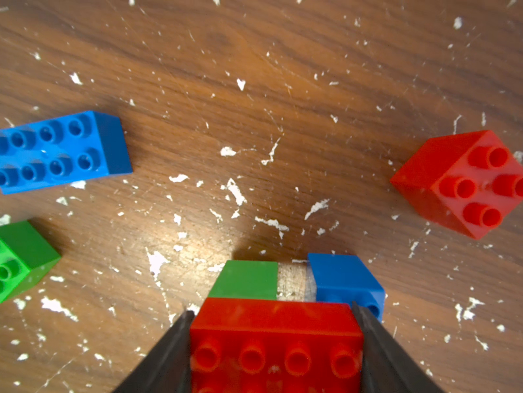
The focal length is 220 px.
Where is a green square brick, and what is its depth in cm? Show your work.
Location: (247, 279)
Edges: (217, 278), (277, 281)
Size in pixels = √((277 − 217)² + (281 − 278)²) = 60 px
Actual size ≈ 3.0 cm
Distance = focal length × actual size / size in pixels = 220 × 3.0 / 60 = 11.0 cm
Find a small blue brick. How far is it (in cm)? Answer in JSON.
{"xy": [62, 150], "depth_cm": 11.6}
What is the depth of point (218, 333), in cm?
7.6
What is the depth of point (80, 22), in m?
0.124
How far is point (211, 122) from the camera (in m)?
0.129
